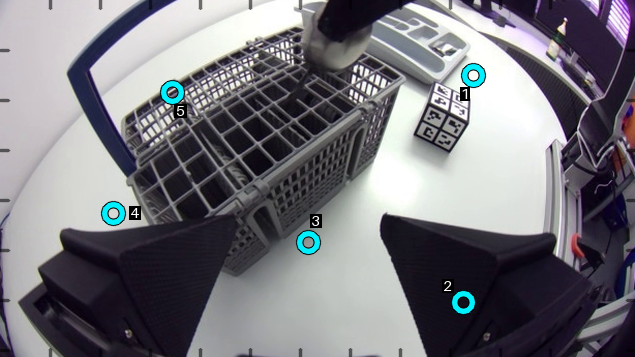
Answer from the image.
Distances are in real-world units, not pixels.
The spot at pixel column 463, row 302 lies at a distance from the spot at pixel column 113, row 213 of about 365 mm.
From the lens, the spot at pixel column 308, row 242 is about 228 mm away.
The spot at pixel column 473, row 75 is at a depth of 404 mm.
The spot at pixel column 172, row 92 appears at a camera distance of 169 mm.
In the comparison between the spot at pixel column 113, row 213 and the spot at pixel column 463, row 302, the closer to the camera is the spot at pixel column 463, row 302.
